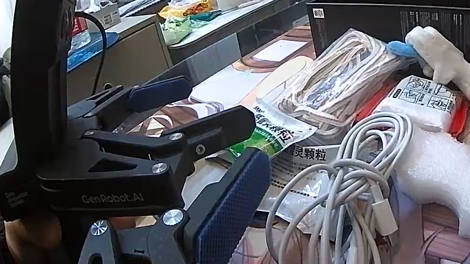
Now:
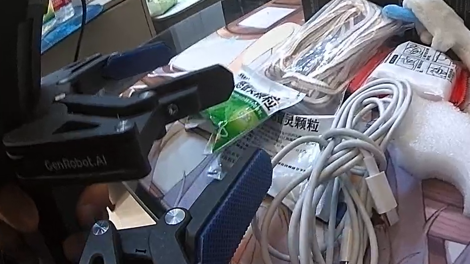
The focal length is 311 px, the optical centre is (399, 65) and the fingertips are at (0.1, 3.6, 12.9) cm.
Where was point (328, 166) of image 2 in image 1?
[340, 193]
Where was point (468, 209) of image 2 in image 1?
[462, 231]
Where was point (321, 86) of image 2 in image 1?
[330, 119]
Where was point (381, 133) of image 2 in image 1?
[386, 163]
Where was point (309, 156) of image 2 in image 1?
[318, 183]
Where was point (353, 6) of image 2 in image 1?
[359, 43]
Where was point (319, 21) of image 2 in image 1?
[328, 58]
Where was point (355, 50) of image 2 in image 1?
[361, 85]
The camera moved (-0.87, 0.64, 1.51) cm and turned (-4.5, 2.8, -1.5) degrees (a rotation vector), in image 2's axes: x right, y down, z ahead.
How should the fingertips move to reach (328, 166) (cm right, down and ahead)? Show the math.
Same point in image 1: (340, 193)
Lens distortion: too large to triangulate
Depth ≈ 12.1 cm
Right of the camera ≈ -2.9 cm
Down from the camera ≈ 4.1 cm
From the fingertips = (right, down, depth) − fingertips = (-2.9, 4.1, 12.1) − (0.1, 3.6, 12.9) = (-3.0, 0.5, -0.8) cm
Between the fingers? maybe
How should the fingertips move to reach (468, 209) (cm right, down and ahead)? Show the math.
Same point in image 1: (462, 231)
Lens distortion: noticeable, but triangulation still works here
Corrected for the turn = (462, 231) rotated by (4.5, -2.8, 1.5) degrees = (440, 201)
Shift in x = 440 − 468 = -28 px
Pixels from centre = 440 − 399 = 41 px
Depth = (focal length × move right − pixels from centre × move ahead) / shift = (311 × (-0.87) − 41 × 1.51) / (-28) = (-270.57 − 61.91) / (-28) = -332.48 / (-28) = 11.9 cm
Right of the camera ≈ 2.9 cm
Down from the camera ≈ 6.1 cm
From the fingertips = (right, down, depth) − fingertips = (2.9, 6.1, 11.9) − (0.1, 3.6, 12.9) = (2.8, 2.5, -1.0) cm
Between the fingers? no
